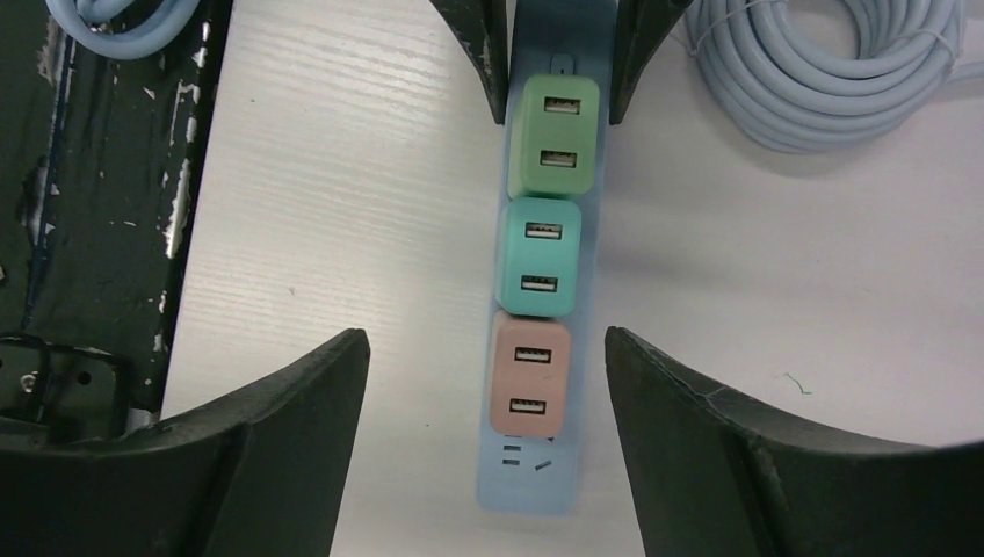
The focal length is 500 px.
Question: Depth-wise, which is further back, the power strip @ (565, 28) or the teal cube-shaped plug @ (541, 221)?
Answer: the power strip

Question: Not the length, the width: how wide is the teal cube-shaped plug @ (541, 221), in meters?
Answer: 0.027 meters

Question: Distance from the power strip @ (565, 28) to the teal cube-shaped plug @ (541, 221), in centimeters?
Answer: 9.3 centimeters

